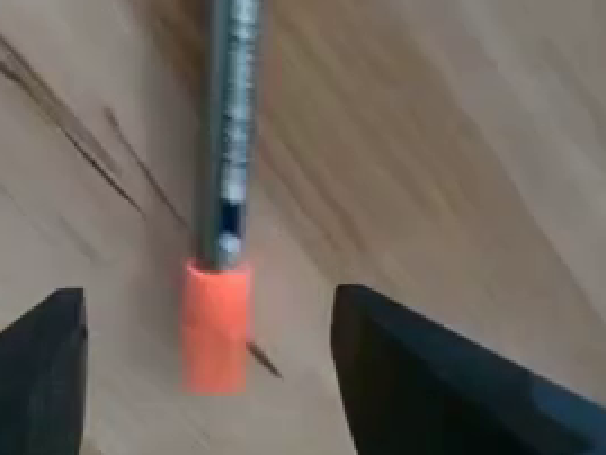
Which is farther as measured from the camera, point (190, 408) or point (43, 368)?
point (190, 408)

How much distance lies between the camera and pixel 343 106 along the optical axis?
0.114 metres

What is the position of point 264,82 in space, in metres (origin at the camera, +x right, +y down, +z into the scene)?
(-0.006, -0.022, 0.111)

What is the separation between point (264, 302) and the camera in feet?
0.416

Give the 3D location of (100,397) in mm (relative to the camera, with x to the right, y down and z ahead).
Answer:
(-38, 32, 132)

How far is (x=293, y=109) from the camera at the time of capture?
11.3 centimetres

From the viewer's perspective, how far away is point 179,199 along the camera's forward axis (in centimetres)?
11.8

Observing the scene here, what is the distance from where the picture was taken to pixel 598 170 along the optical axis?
0.399 feet

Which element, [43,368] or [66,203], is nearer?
[43,368]

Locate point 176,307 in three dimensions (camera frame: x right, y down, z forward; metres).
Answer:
(-0.022, 0.014, 0.126)

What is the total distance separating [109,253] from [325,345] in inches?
1.60

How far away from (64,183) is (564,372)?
9.1 centimetres

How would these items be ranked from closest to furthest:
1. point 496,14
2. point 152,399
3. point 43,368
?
point 43,368 < point 496,14 < point 152,399

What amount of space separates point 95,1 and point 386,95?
46mm

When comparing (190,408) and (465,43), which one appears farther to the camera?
(190,408)

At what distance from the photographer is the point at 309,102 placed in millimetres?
113

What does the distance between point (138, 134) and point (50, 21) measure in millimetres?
22

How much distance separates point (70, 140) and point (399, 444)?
0.214ft

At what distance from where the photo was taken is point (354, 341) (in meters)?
0.101

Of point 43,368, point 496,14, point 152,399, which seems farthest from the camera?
point 152,399

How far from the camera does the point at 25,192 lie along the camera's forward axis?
0.115 m

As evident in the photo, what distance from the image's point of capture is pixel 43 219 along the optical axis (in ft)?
0.384
